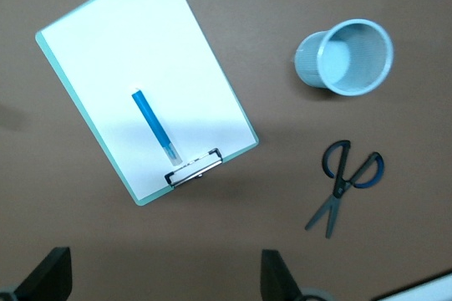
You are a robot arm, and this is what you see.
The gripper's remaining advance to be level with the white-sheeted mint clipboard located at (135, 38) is 33.6 centimeters.
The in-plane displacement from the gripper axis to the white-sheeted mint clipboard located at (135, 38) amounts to 6.7 centimeters to the left and 17.3 centimeters up.
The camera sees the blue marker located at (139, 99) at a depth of 48.2 centimeters.
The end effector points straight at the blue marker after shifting 6.2 centimeters to the left and 8.3 centimeters up.
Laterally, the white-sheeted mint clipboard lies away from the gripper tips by 6.7 centimeters to the left.
